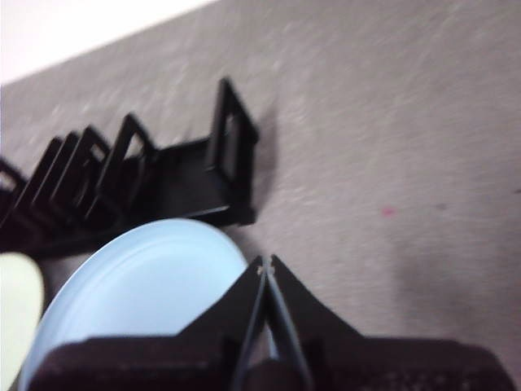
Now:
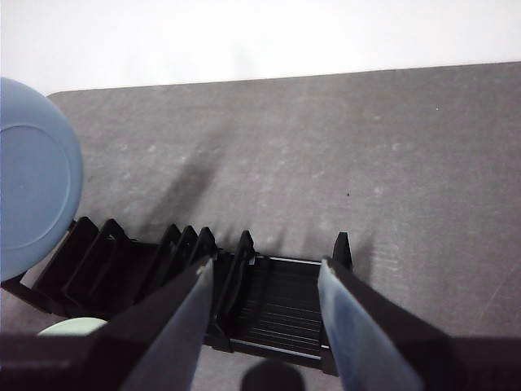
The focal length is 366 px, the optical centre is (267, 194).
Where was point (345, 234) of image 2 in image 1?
[228, 78]
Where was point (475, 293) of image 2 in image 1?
[376, 108]
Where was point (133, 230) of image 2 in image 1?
hidden
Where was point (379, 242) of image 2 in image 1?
[282, 103]
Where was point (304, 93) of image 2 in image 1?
[198, 18]
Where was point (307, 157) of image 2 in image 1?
[206, 64]
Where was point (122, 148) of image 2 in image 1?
[25, 120]
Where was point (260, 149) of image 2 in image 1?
[160, 74]
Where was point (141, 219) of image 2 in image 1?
hidden
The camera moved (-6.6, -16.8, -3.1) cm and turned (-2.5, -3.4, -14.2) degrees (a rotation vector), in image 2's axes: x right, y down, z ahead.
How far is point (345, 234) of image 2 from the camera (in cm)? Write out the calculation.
In image 1: (228, 78)
Lens distortion: small
With the camera's turn undone = (228, 78) rotated by (2.5, 3.4, 14.2) degrees = (281, 57)
Parallax in y = 57 − 234 = -177 px
Pixels from centre = 57 − 194 = -137 px
Depth = (focal length × move down − pixels from centre × move ahead) / parallax = (366 × (-16.8) − (-137) × (-3.1)) / (-177) = (-6148.8 − 424.7) / (-177) = -6573.5 / (-177) = 37.1 cm
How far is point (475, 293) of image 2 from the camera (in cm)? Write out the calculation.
In image 1: (376, 108)
Lens distortion: small
With the camera's turn undone = (376, 108) rotated by (2.5, 3.4, 14.2) degrees = (422, 122)
Parallax in y = 122 − 293 = -171 px
Pixels from centre = 122 − 194 = -72 px
Depth = (focal length × move down − pixels from centre × move ahead) / parallax = (366 × (-16.8) − (-72) × (-3.1)) / (-171) = (-6148.8 − 223.2) / (-171) = -6372 / (-171) = 37.3 cm
